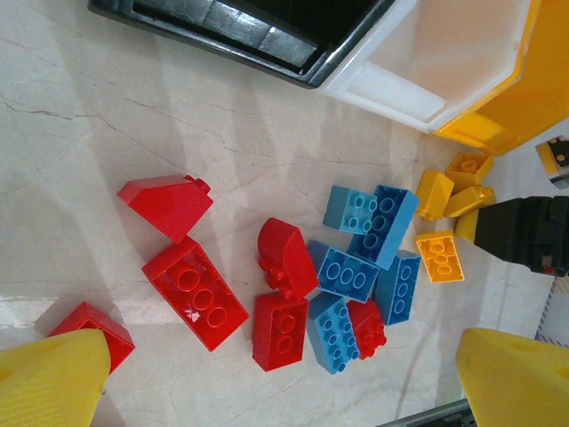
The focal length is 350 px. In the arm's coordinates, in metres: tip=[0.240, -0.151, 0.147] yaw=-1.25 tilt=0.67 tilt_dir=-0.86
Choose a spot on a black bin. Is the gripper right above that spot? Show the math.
Black bin: pixel (240, 27)
Spot straight below the gripper: (144, 238)
Offset right in the image ≈ 0.043 m
Offset up in the image ≈ 0.106 m
Image right, in the arm's axes = (cos(yaw), sin(yaw)) = (cos(-1.25), sin(-1.25)) = (0.315, -0.949)
Image up, in the arm's axes = (-sin(yaw), cos(yaw)) = (0.949, 0.315)
Move = offset right × image right + offset up × image up = 0.043 × (0.315, -0.949) + 0.106 × (0.949, 0.315) = (0.114, -0.007) m
Goal = tip + move = (0.240, -0.151) + (0.114, -0.007) = (0.354, -0.158) m
Distance to move = √(0.114² + (-0.007)²) = 0.114 m
Lined up (within 0.02 m)? 0.114 ≥ 0.02, so no
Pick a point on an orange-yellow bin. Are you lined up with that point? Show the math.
Orange-yellow bin: pixel (524, 102)
Spot straight below the gripper: (144, 238)
Offset right in the image ≈ 0.332 m
Offset up in the image ≈ 0.083 m
Image right, in the arm's axes = (cos(yaw), sin(yaw)) = (cos(-1.25), sin(-1.25)) = (0.315, -0.949)
Image up, in the arm's axes = (-sin(yaw), cos(yaw)) = (0.949, 0.315)
Move = offset right × image right + offset up × image up = 0.332 × (0.315, -0.949) + 0.083 × (0.949, 0.315) = (0.183, -0.289) m
Goal = tip + move = (0.240, -0.151) + (0.183, -0.289) = (0.423, -0.440) m
Distance to move = √(0.183² + (-0.289)²) = 0.342 m
Lined up (within 0.02 m)? 0.342 ≥ 0.02, so no
